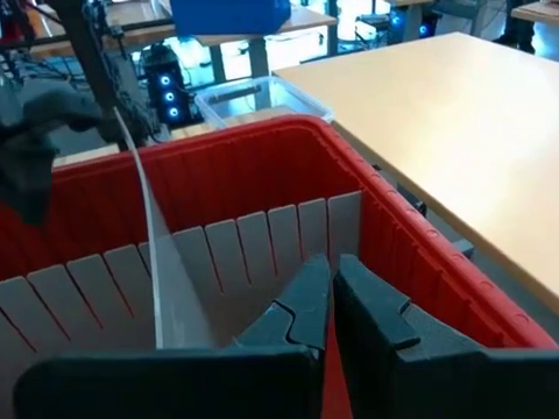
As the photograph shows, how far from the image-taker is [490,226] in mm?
550

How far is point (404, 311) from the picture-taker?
0.070m

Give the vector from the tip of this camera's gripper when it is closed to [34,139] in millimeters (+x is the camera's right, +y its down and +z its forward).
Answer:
(-240, -82, 247)

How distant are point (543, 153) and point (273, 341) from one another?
2.675 feet

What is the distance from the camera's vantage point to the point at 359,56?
4.038 feet

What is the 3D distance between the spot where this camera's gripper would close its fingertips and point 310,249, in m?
0.305

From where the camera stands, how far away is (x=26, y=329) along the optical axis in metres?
0.371

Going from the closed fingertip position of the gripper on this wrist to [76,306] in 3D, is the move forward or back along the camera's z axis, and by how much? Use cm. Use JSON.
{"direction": "forward", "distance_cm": 26.9}

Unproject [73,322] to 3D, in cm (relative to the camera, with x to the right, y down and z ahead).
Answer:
(-20.3, 11.3, 38.5)

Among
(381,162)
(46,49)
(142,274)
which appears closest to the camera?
(142,274)

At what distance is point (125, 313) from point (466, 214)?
0.495 meters

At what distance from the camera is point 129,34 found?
2.043 metres

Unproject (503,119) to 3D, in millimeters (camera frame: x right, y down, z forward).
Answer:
(497, -200, 807)

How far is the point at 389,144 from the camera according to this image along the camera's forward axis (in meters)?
0.761

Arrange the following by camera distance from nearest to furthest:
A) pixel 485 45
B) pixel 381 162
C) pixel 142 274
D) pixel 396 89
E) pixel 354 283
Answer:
1. pixel 354 283
2. pixel 142 274
3. pixel 381 162
4. pixel 396 89
5. pixel 485 45

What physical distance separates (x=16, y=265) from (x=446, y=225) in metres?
0.578

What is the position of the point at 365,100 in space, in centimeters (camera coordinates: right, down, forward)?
(21.7, -27.5, 94.4)

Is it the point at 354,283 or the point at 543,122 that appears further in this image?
the point at 543,122

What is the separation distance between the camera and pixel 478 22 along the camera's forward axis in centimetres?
291.8

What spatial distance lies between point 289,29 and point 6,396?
196.0 cm

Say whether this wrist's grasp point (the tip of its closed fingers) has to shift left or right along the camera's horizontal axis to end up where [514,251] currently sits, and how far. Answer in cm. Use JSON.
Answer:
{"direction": "right", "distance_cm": 30.9}

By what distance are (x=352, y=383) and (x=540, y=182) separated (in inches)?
27.32

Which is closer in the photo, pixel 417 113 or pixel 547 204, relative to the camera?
pixel 547 204

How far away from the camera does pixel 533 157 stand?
67.8 centimetres

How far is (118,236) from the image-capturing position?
1.397 feet

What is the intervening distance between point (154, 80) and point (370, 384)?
9.496 feet
